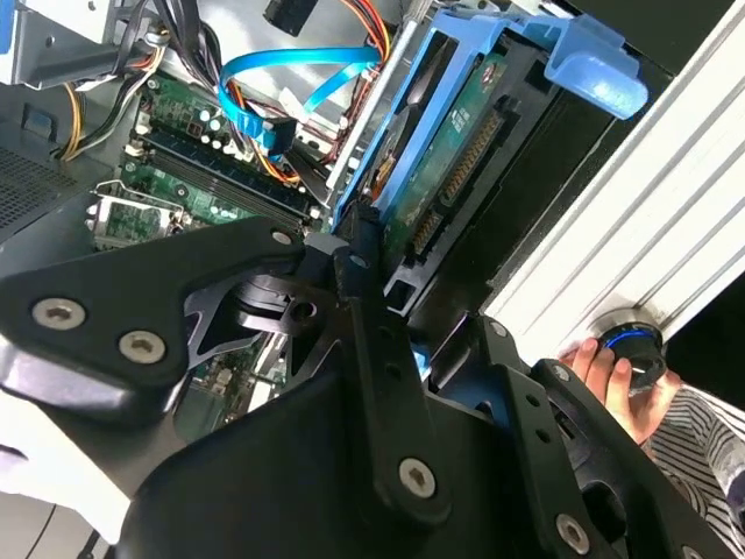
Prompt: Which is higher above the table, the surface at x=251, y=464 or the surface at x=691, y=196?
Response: The surface at x=251, y=464 is higher.

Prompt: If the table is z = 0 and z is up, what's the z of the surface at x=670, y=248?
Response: It's 0.0 centimetres up.

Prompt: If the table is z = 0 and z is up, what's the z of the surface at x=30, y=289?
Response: Its height is 32.1 centimetres.

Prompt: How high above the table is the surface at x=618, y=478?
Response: Its height is 31.7 centimetres.

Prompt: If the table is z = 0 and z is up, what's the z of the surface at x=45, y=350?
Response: Its height is 33.0 centimetres.

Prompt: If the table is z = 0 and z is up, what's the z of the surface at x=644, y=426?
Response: Its height is 6.6 centimetres.

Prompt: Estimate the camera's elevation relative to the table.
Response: It's 37.6 centimetres up.

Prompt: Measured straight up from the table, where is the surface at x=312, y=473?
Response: Its height is 33.5 centimetres.

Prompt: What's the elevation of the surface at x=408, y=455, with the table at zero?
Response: Its height is 33.2 centimetres.

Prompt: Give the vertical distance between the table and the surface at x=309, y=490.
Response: Its height is 33.8 centimetres.

